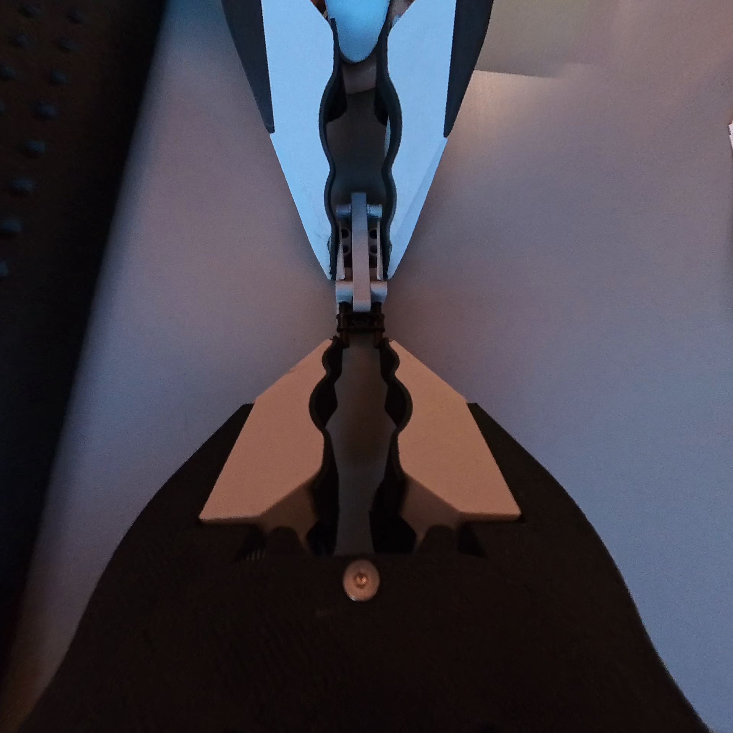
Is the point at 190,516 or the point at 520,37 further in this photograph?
the point at 520,37

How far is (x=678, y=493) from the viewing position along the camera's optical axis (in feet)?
0.500

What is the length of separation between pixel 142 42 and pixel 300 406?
0.246 metres

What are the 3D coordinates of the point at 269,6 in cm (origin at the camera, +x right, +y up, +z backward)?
(-3.3, 12.4, -10.6)

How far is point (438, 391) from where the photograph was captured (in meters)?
0.099

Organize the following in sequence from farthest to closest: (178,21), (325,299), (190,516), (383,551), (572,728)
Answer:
1. (178,21)
2. (325,299)
3. (383,551)
4. (190,516)
5. (572,728)

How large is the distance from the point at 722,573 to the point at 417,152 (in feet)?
0.784

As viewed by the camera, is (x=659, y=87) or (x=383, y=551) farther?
(x=659, y=87)

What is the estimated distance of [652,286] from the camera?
0.177 metres

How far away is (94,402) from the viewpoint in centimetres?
14.3

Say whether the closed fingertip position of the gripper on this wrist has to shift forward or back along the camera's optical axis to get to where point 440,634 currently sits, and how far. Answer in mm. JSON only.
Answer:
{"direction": "back", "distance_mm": 109}

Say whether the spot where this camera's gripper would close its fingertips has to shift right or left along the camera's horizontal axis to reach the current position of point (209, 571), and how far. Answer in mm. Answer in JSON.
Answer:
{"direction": "left", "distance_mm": 27}

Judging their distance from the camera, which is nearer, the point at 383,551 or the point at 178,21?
the point at 383,551

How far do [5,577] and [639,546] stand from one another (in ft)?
0.888

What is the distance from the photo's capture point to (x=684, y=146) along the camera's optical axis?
7.90 inches

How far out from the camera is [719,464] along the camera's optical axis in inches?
6.17

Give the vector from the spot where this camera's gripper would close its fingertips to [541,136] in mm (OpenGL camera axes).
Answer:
(112, 133, -42)

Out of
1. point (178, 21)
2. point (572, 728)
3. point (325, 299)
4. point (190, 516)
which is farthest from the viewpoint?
point (178, 21)

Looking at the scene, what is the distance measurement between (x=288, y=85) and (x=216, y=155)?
0.084m

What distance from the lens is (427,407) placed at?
0.302 ft

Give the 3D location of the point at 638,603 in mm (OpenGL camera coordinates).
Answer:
(124, -108, -140)

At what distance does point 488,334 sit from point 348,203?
0.351ft

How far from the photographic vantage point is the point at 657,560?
0.145 meters

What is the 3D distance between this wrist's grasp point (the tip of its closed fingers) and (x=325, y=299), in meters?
0.031

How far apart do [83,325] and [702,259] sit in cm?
34.1

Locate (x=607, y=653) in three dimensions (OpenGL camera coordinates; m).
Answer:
(0.033, -0.040, -0.042)

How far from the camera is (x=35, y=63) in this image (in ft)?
0.511
